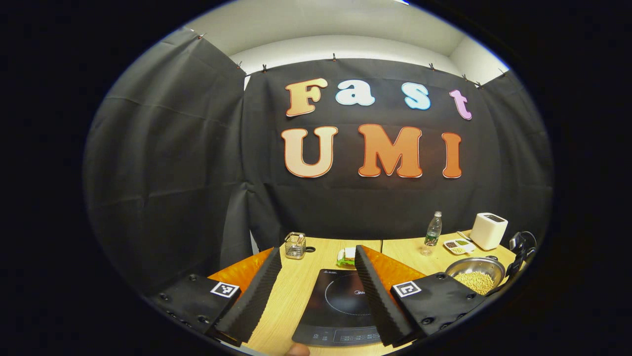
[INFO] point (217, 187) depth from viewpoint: 67.2 cm
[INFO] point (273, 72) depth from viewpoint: 87.2 cm
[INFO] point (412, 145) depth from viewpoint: 73.0 cm
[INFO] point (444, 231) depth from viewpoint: 71.6 cm
